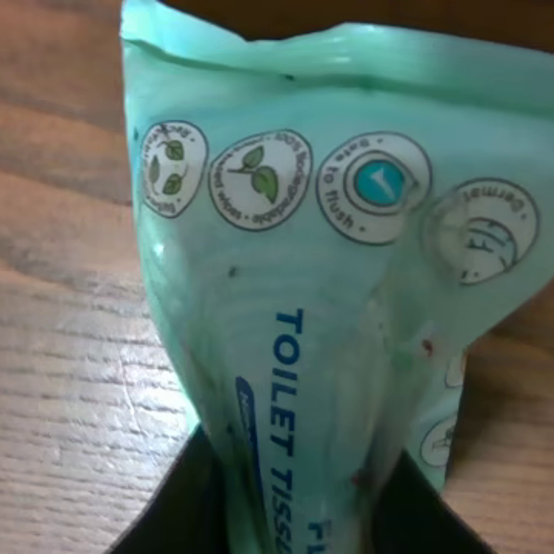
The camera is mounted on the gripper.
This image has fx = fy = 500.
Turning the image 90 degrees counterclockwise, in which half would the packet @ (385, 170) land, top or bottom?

top

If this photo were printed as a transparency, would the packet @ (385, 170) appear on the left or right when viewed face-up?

right

